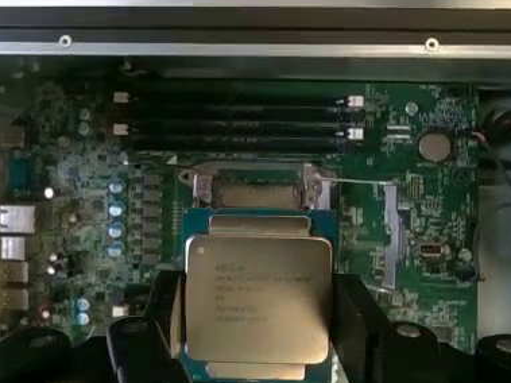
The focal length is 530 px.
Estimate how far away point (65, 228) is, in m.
0.352
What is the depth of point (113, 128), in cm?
33.6
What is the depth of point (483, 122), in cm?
34.7
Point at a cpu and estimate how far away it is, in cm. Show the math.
Pixel: (258, 298)
Opposite edges: (260, 211), (260, 379)
Size in pixels = 379 - 211 = 168 px
Real size: about 4.3 cm
Distance = focal length * real size / size in pixels = 530 * 4.3 / 168 = 13.6 cm
